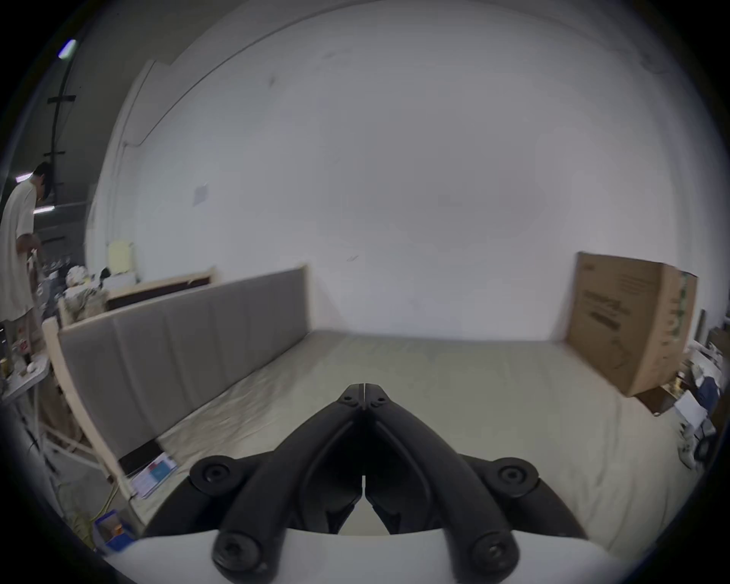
Q: What is the Euclidean distance between pixel column 248, row 133 and pixel column 213, row 283?
A. 60 cm
B. 31 cm
C. 119 cm
A: C
Q: Could you tell me how far apart pixel column 343, row 126 and pixel column 261, row 378 really are?
A. 134 cm
B. 72 cm
A: A
Q: Would you say pixel column 403, row 310 is behind pixel column 261, row 378, depth-wise, from the camera's view?
A. Yes
B. No
A: A
Q: How far into the scene is pixel column 508, row 312, counting from the camera?
A. 96 cm
B. 62 cm
C. 39 cm
A: A
Q: is pixel column 332, row 165 closer than 80 cm to the camera
A. Yes
B. No
A: B
Q: Is it pixel column 343, row 126 or pixel column 213, row 283 that's farther from the camera?
A. pixel column 213, row 283
B. pixel column 343, row 126
A: A
Q: Tell me the distance between the camera and pixel column 248, row 133.
A. 196 cm
B. 117 cm
C. 327 cm
A: B
